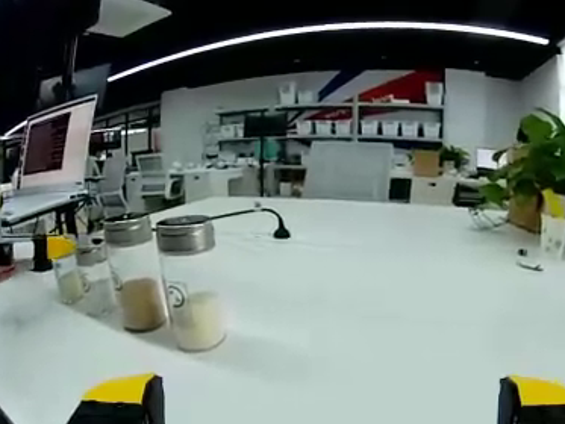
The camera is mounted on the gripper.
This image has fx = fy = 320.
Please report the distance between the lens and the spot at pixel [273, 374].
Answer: From where the picture was taken, the spot at pixel [273, 374] is about 24.6 cm away.
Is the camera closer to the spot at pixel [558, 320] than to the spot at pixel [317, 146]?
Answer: Yes
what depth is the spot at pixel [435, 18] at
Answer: The distance between the lens and the spot at pixel [435, 18] is 311.5 cm.
